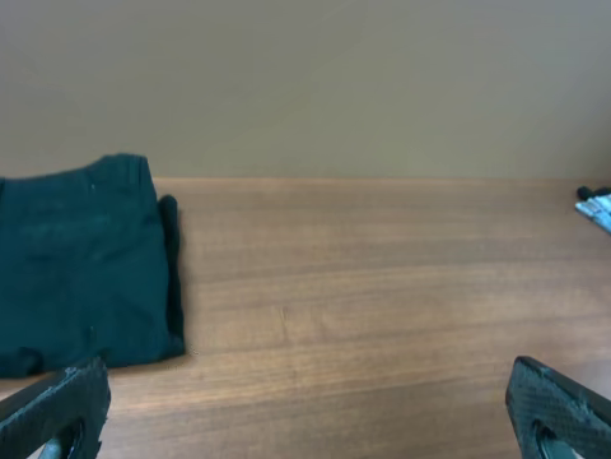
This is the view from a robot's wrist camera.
[request] From where this photo was taken, how far away is the point at <280, 258>?
[reply] 47.3 cm, roughly.
[request] From this vantage point, how far off is the point at <38, 251>?
[reply] It's roughly 38.5 cm from the lens.
[request] Which is farther from the spot the photo was taken from, the point at <234, 288> or the point at <589, 100>?
[reply] The point at <589, 100> is further away.
[request] Looking at this photo, what's the depth of the point at <397, 319>?
[reply] Approximately 40.9 cm.
[request] Estimate the distance from the camera to the point at <8, 379>.
[reply] About 30.8 cm from the camera.
[request] I want to know how far the point at <388, 389> is from the point at <38, 251>.
[reply] About 33.9 cm, straight-line.
